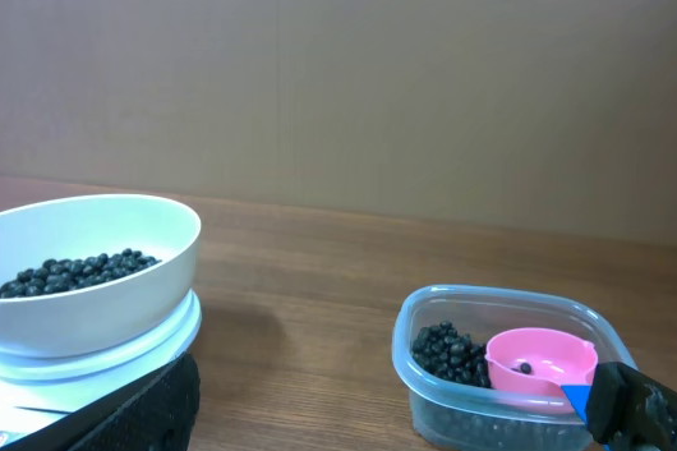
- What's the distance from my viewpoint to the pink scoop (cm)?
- 31.4 cm, roughly.
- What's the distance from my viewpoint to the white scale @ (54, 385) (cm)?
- 27.8 cm, roughly.
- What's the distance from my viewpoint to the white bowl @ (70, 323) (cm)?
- 25.5 cm, roughly.
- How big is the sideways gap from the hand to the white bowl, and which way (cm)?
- Estimate: 20.6 cm left.
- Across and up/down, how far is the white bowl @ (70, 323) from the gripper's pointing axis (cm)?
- Shift 20.6 cm left and 8.8 cm down.
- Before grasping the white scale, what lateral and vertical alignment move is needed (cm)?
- That's 23.6 cm left and 14.1 cm down.
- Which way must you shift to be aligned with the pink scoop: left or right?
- right
